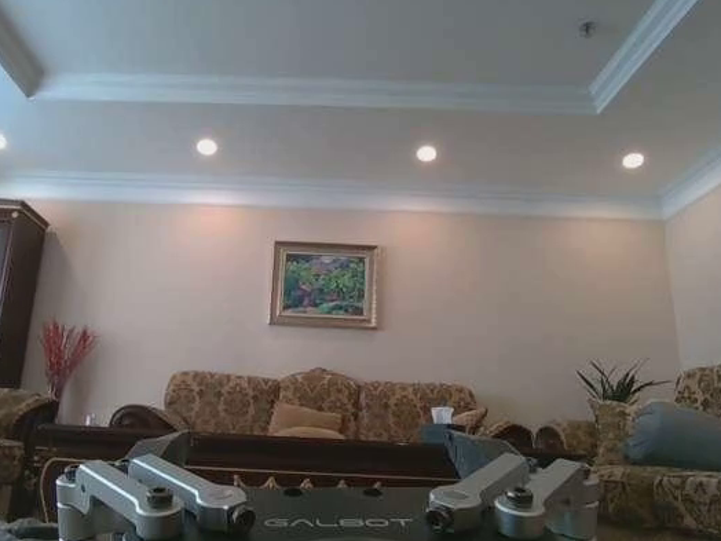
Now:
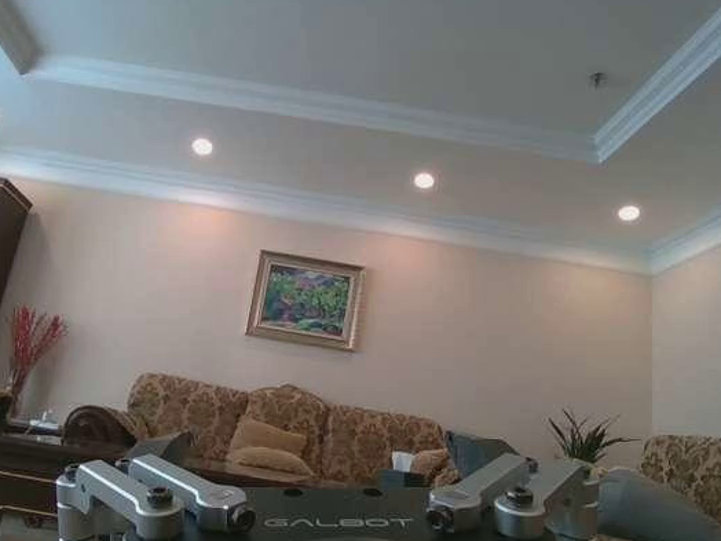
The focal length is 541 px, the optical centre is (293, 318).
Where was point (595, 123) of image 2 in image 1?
[589, 73]
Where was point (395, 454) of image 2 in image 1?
[436, 411]
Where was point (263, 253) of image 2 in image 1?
[277, 244]
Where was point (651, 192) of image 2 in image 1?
[653, 136]
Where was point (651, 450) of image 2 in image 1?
[683, 384]
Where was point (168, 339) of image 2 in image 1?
[195, 337]
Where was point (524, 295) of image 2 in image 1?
[538, 254]
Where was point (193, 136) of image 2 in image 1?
[197, 138]
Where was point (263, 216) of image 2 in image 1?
[272, 208]
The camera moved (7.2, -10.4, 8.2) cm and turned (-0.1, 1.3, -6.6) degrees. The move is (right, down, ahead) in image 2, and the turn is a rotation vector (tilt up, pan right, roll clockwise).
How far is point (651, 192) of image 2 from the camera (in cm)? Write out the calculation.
Same point in image 1: (653, 136)
Lens distortion: small
With the camera's turn undone = (653, 136) rotated by (0.1, -1.3, 6.6) degrees = (654, 179)
Parallax in y = 179 − 192 = -13 px
Pixels from centre = 179 − 318 = -139 px
Depth = (focal length × move down − pixels from centre × move ahead) / parallax = (541 × (-10.4) − (-139) × 8.2) / (-13) = (-5626.4 − (-1139.8)) / (-13) = -4486.6 / (-13) = 345.1 cm
